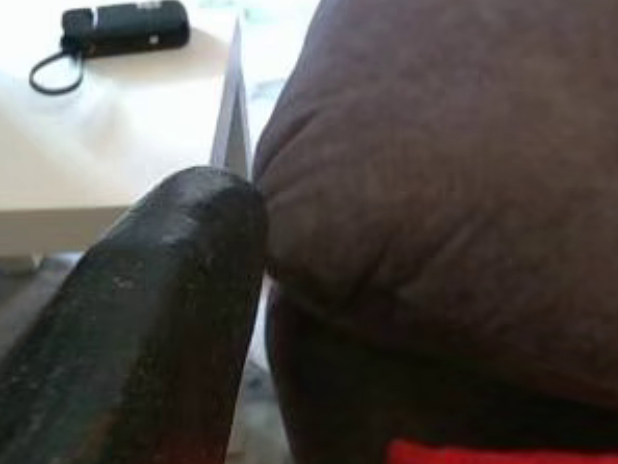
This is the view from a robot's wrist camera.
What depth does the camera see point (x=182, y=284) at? It's about 7.7 cm away.
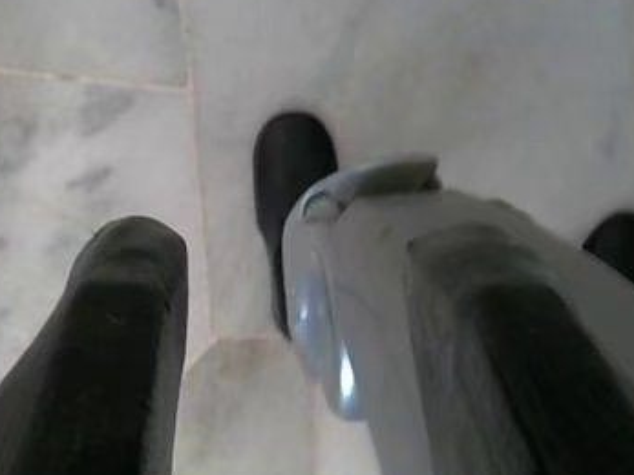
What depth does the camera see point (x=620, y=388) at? It's about 7.1 cm away.
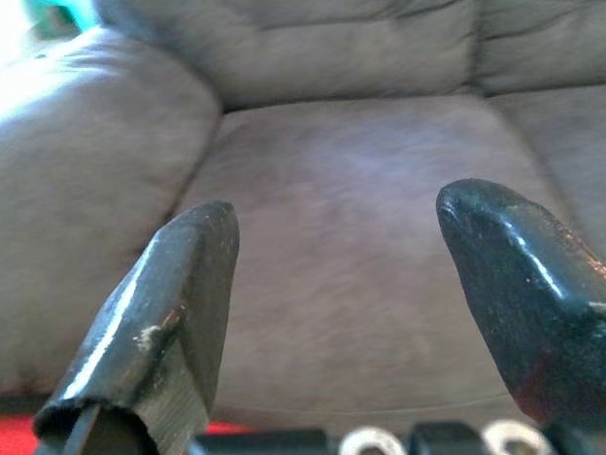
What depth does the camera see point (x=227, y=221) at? It's about 8.6 cm away.
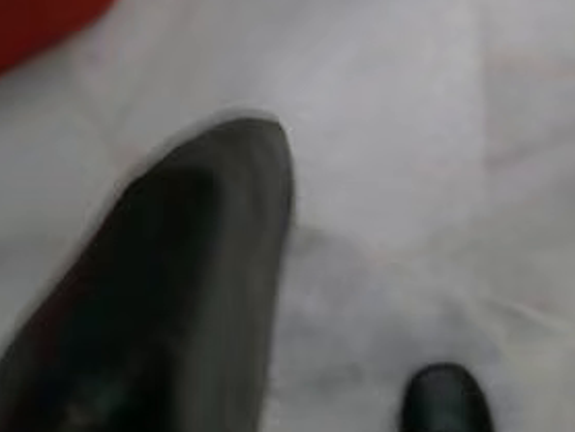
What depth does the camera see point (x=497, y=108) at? It's about 65.2 cm away.
